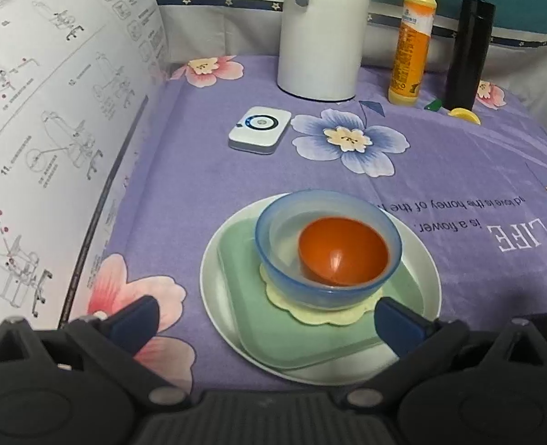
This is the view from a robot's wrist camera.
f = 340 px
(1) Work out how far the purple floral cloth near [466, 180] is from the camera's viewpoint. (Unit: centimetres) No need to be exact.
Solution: 39 cm
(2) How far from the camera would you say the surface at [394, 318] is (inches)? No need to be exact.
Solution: 5 in
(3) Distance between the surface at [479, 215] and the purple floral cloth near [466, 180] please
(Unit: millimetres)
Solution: 72 mm
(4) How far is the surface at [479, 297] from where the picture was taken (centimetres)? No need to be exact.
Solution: 26 cm
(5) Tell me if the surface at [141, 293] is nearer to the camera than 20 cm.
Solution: no
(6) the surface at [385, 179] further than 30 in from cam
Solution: no
